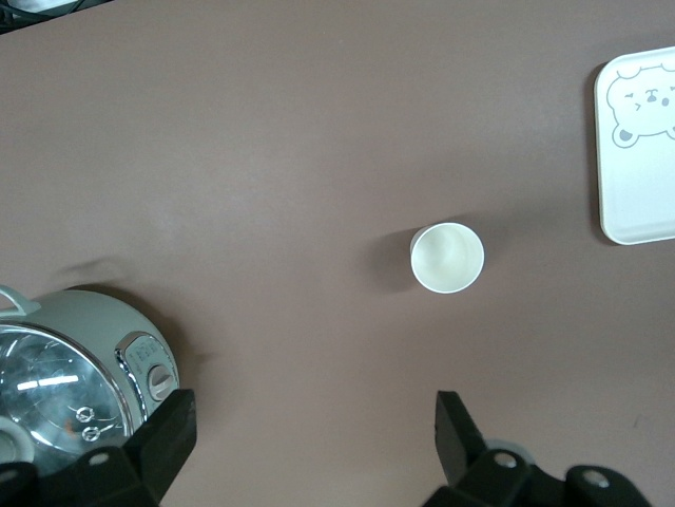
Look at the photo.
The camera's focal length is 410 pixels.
what sideways move puts the gripper in line with the cup located at column 446, row 250? A rough figure will do. Right: 14 centimetres
How far to go forward till I'm level with the cup located at column 446, row 250? A rough figure will do. ~36 centimetres
What up/down adjustment of the end effector, in its own frame, centers it on the cup located at column 446, row 250? A rough figure will do. Up: 4 centimetres
